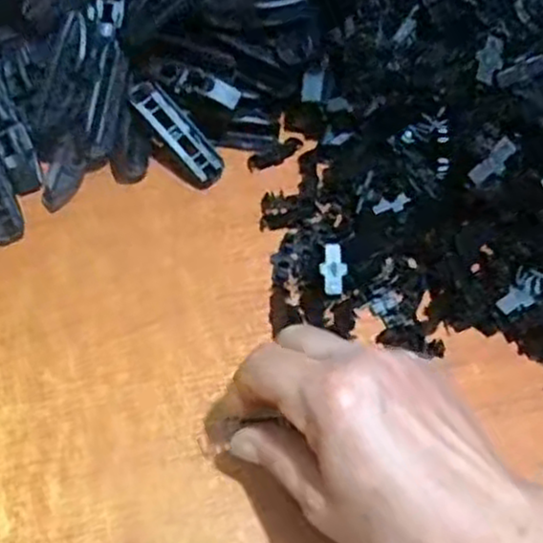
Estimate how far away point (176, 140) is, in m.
0.443
